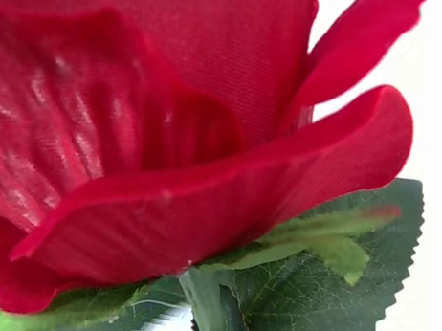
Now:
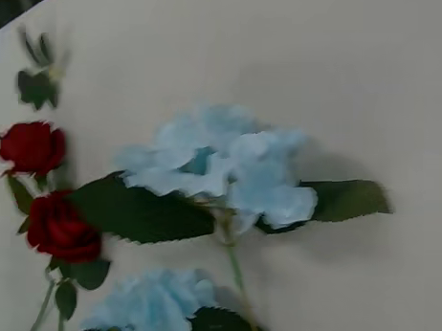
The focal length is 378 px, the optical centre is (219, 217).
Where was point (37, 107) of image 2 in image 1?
out of view
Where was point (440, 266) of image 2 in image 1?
out of view
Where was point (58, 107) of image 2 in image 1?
out of view
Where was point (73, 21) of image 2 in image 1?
out of view
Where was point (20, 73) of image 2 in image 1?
out of view
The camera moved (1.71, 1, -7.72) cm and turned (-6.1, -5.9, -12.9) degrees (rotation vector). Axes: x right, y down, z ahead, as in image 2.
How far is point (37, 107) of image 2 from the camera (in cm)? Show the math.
Same point in image 1: out of view, so can't triangulate
Estimated depth ≈ 53.8 cm
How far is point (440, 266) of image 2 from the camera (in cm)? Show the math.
Same point in image 1: out of view, so can't triangulate
Estimated depth ≈ 23.4 cm
